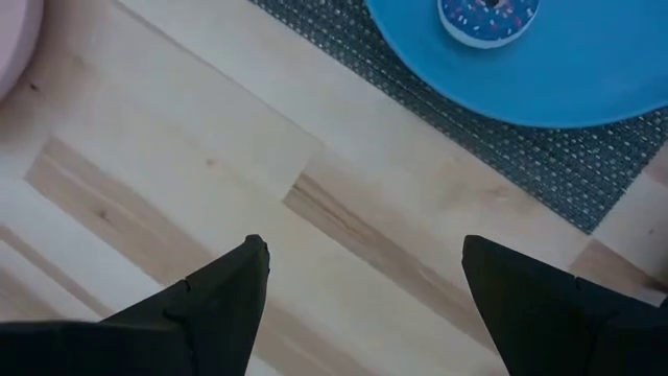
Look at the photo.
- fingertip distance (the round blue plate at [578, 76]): 15.2 cm.
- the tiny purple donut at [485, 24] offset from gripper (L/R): 6.3 cm right.
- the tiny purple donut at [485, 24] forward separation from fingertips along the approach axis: 8.7 cm.
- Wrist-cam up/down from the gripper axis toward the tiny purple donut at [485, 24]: Up.
